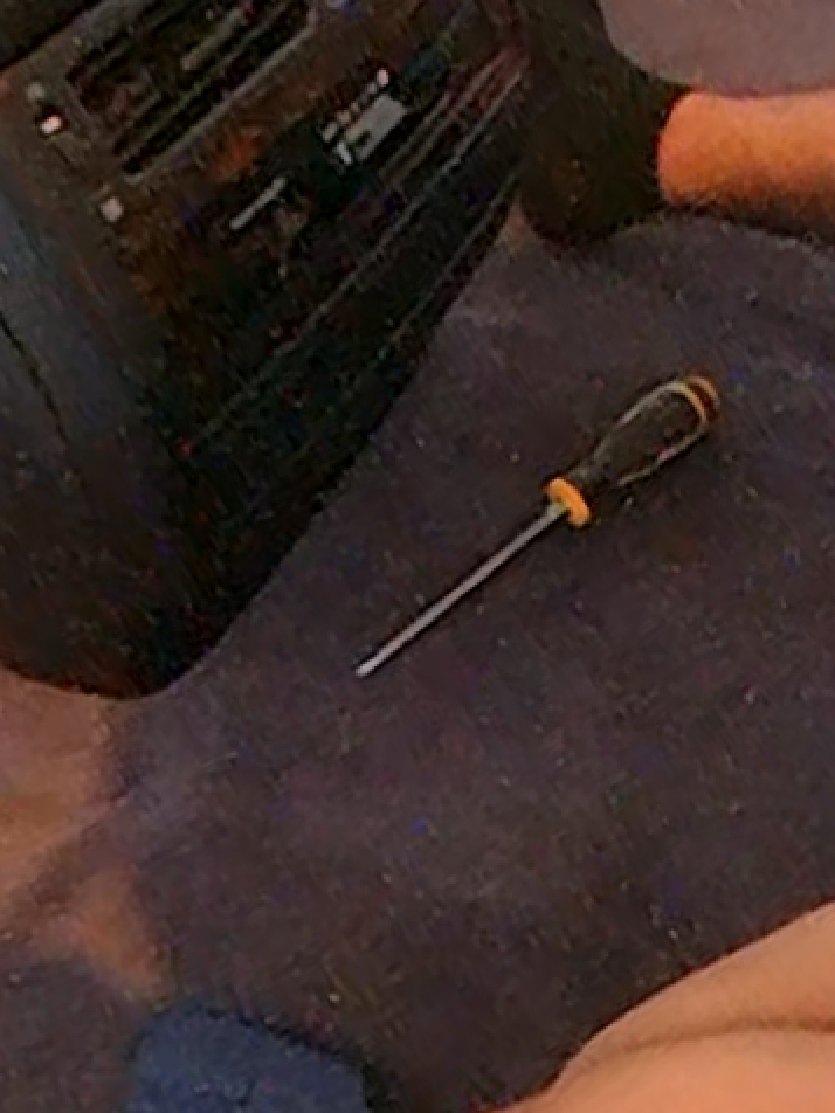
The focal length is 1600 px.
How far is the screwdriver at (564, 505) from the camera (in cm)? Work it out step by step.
Edge pixels: (358, 679), (713, 383)
Physical span parallel to the image plane ≈ 23.0 cm
Apparent span = √((713 − 358)² + (679 − 383)²) = 462 px
Distance from the camera = focal length × physical span / apparent span = 1600 × 23.0 / 462 = 79.7 cm
